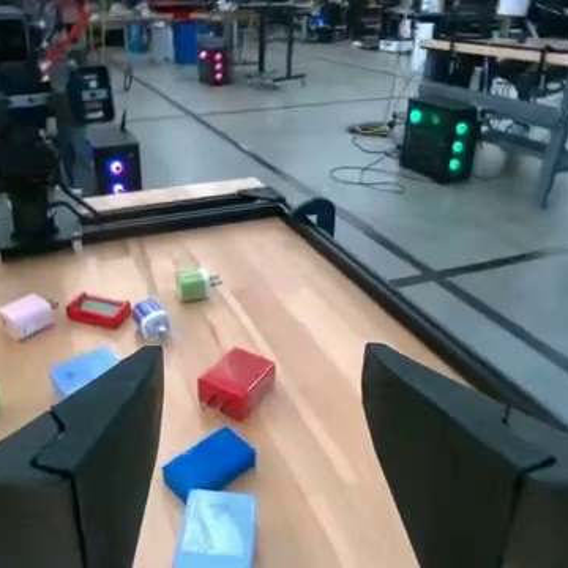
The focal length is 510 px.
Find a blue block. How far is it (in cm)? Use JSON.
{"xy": [209, 459], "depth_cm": 37.1}
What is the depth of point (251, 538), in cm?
30.5
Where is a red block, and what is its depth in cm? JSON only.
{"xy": [235, 381], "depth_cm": 43.0}
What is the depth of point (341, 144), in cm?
426.6
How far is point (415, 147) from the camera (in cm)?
355.9
